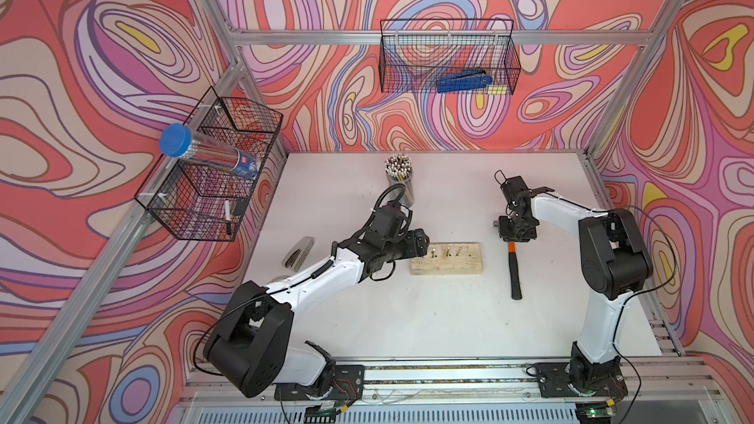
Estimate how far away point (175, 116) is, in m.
0.73
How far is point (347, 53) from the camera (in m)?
0.97
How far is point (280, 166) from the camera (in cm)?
123.0
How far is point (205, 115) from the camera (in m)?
0.78
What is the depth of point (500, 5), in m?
0.88
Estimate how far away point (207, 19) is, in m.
0.84
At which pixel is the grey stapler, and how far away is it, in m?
(295, 255), 0.926 m
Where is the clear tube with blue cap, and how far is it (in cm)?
(179, 140), 62.6 cm
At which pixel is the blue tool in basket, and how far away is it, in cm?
(479, 79), 87.9 cm
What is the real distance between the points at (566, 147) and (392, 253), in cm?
89.6
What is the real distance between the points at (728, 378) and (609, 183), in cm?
62.2
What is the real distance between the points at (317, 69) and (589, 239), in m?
0.89
